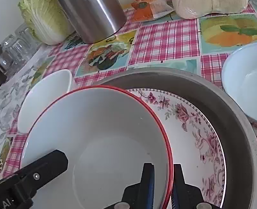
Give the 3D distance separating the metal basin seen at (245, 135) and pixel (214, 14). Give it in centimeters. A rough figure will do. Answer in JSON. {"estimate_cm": 30}
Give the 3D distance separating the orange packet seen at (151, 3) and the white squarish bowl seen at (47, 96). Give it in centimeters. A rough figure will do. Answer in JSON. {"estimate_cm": 28}
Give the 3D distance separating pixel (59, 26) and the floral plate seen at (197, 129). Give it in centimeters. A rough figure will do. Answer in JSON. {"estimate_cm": 47}
